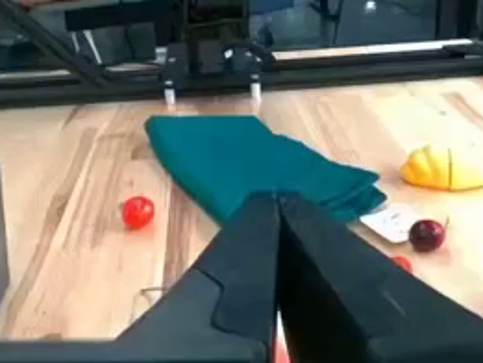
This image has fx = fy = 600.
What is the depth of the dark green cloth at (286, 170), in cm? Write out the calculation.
Real size ≈ 17.9 cm
Endpoints: (167, 170), (369, 170)
Apparent size = 369 - 167 = 202 px
Depth = focal length × real size / apparent size = 600 × 17.9 / 202 = 53.2 cm
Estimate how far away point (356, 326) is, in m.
0.060
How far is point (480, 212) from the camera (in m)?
0.464
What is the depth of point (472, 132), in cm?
61.3
